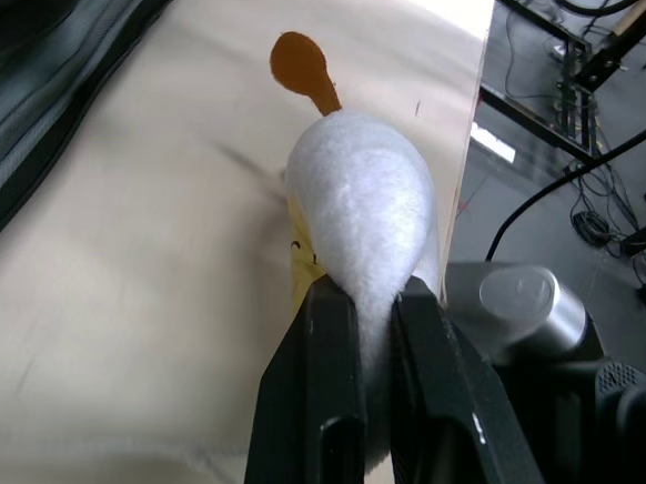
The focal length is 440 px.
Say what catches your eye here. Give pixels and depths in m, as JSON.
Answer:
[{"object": "white fluffy toy duck", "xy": [366, 205], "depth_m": 0.082}]

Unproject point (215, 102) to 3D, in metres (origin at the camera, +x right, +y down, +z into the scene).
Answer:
(-0.041, -0.053, 0.164)

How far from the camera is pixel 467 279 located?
389 millimetres

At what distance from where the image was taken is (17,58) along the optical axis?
0.14 meters

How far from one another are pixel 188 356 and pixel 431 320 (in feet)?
0.22

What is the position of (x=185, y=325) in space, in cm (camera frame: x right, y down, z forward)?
(-3.6, 2.2, 11.3)

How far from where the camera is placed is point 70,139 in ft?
0.45

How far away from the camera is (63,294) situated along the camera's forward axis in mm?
107

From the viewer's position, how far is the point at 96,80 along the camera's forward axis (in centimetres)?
15.3

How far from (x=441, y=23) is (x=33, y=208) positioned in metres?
0.24

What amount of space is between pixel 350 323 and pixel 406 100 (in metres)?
0.16

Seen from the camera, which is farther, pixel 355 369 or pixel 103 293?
pixel 103 293

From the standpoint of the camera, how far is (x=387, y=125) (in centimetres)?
10.6

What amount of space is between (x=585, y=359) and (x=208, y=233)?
295mm

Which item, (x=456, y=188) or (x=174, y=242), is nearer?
(x=174, y=242)

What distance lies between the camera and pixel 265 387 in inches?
2.52

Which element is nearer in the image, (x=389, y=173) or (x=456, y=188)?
(x=389, y=173)

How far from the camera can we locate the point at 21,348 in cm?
9.8
